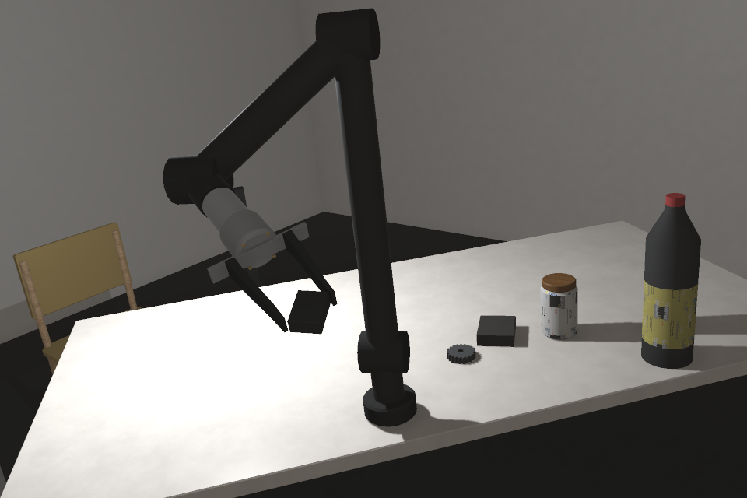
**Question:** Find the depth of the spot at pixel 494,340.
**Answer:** 1.34 metres.

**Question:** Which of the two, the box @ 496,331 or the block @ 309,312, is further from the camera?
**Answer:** The box.

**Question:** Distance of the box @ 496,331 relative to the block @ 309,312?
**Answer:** 0.70 metres.

